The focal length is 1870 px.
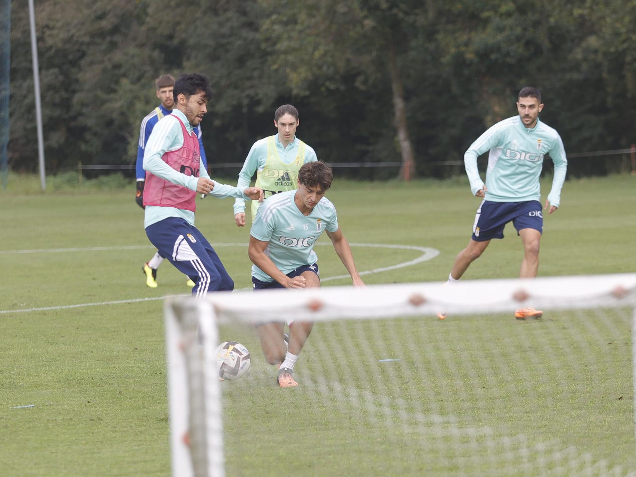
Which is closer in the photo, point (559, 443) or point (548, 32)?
point (559, 443)

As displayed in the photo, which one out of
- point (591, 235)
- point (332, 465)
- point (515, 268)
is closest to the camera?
point (332, 465)

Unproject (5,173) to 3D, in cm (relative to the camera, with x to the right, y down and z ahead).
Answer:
(-1160, -242, 6936)

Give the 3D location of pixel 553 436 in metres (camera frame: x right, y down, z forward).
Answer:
(1.16, 0.97, 9.19)

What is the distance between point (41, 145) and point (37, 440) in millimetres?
58643

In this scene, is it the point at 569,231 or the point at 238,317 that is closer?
the point at 238,317

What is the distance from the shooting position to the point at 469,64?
7435 centimetres

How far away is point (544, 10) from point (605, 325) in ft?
194

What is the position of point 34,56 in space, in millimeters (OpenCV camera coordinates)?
(-10181, -6543, 67059)

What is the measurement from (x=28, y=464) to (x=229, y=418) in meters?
1.55

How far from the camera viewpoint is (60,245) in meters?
32.8

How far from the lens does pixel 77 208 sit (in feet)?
173

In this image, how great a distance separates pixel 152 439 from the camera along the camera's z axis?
943 cm

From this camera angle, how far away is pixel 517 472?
26.7 feet

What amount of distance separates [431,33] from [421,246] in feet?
161

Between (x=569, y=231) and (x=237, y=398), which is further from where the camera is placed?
(x=569, y=231)

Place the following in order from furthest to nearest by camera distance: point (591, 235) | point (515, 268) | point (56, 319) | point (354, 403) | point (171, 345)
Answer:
point (591, 235) → point (515, 268) → point (56, 319) → point (354, 403) → point (171, 345)

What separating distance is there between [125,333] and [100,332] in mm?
351

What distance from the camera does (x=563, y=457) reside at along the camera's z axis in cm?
855

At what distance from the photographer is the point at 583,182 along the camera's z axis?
63999 millimetres

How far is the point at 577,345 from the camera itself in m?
13.7

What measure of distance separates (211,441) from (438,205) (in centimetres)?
4214

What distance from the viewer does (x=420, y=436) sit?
929 cm
